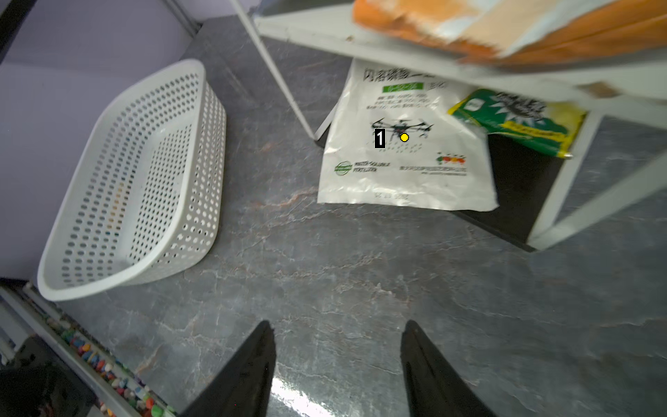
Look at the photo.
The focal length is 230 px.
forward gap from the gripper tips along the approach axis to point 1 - 234 mm
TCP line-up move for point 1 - 84 mm to the right, 26 mm up
